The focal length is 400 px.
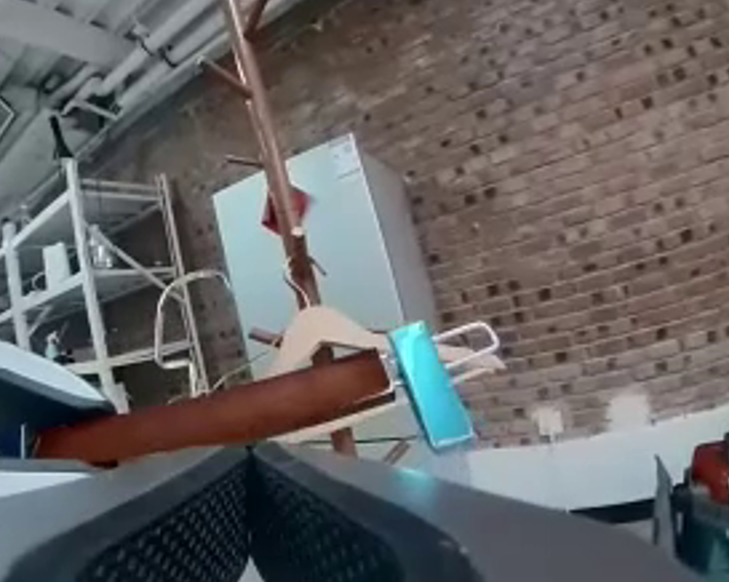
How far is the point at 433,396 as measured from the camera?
0.609 ft

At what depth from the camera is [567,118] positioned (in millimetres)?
1358

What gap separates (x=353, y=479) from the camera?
98 millimetres

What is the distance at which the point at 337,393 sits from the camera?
0.193 m

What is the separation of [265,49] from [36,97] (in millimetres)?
1537

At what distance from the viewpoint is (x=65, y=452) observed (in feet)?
0.576

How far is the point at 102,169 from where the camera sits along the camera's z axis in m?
2.314

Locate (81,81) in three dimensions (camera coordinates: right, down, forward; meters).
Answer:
(-1.598, -1.217, 1.745)

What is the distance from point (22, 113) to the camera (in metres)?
1.718

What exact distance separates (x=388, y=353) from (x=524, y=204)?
1.415m

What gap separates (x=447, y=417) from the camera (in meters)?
0.181

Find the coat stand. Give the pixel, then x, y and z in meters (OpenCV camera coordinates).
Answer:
[271,150], at (-0.128, -0.201, 0.541)

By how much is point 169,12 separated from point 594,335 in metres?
2.523

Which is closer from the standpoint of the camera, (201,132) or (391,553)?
(391,553)

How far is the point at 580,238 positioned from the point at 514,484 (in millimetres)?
937

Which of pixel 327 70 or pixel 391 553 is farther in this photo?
pixel 327 70

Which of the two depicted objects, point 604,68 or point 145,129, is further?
point 145,129

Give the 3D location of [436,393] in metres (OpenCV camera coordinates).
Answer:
(0.033, 0.046, 0.186)

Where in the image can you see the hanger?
(220, 417)
